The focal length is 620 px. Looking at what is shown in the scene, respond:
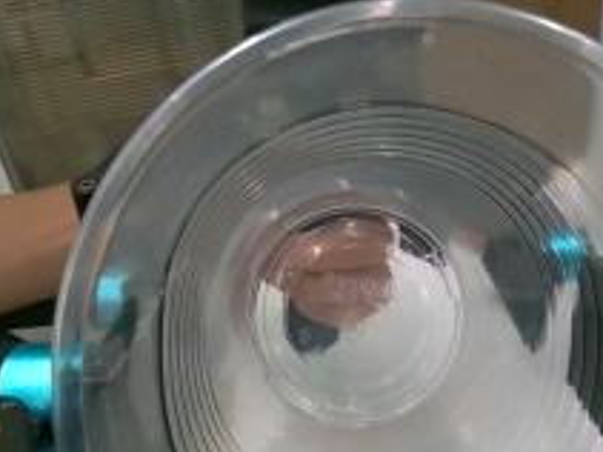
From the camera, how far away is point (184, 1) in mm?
2092

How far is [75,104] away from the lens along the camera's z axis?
7.115ft

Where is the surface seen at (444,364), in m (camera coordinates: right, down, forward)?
(0.028, 0.027, 0.118)

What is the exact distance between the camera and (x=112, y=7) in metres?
2.064

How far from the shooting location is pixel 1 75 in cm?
209.6

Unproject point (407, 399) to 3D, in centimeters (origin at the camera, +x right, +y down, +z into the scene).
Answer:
(2.0, 3.3, 11.6)

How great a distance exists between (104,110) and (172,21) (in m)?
0.382

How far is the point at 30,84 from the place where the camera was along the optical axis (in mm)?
2119

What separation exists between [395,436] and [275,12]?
0.136 metres

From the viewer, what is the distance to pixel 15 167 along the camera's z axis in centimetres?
221.8

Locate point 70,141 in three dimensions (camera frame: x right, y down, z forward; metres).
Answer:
(-0.803, -0.290, 2.215)

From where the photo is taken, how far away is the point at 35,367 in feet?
0.283

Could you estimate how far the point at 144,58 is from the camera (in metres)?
2.145

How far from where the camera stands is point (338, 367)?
0.117 metres
